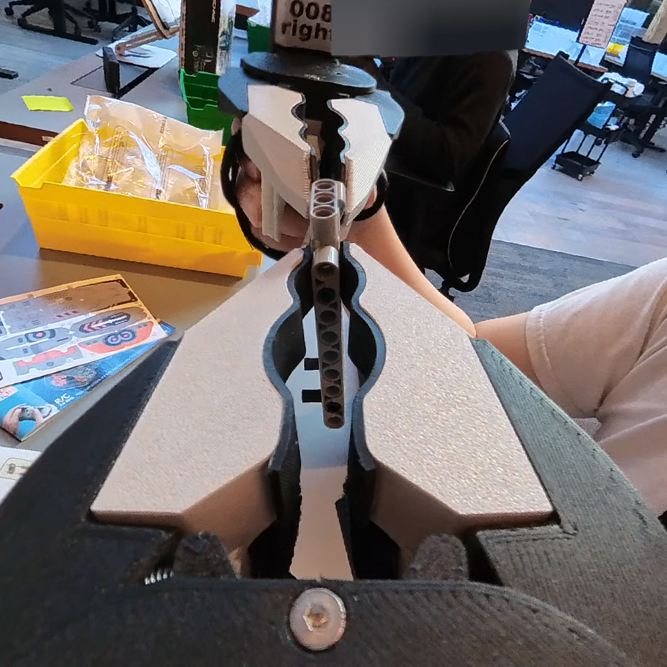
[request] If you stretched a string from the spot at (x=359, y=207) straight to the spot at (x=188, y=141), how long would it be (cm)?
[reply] 60.7 cm
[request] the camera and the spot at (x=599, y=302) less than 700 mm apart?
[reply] yep
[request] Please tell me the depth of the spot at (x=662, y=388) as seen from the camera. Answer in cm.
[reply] 33.7 cm
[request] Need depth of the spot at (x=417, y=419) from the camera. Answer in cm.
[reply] 8.0 cm
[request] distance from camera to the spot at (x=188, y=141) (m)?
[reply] 0.672 m
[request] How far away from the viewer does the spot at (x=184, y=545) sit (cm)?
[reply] 6.3 cm
